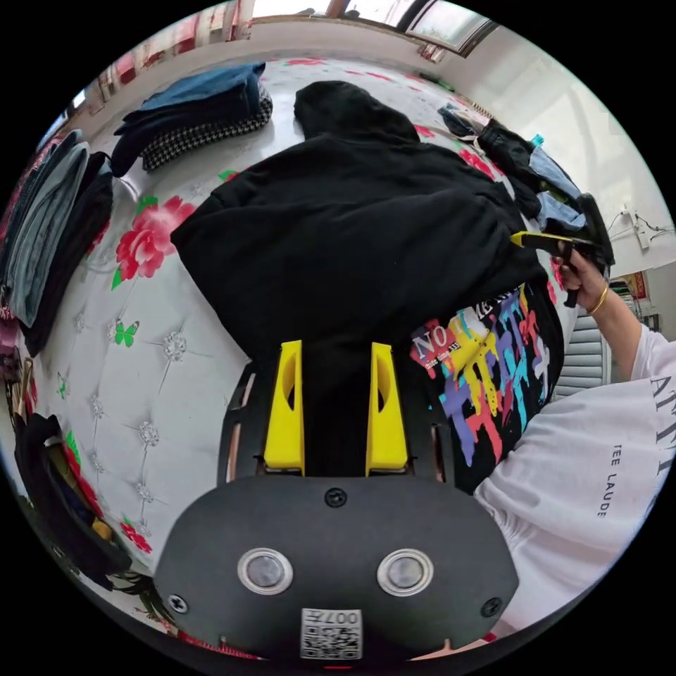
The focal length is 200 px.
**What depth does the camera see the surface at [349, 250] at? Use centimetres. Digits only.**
26.0

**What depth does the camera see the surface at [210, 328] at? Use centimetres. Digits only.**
25.4

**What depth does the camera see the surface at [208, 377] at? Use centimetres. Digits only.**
24.8

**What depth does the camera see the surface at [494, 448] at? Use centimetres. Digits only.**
31.1

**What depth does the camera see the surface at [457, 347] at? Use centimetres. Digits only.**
30.2

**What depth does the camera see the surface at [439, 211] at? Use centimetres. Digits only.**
24.9

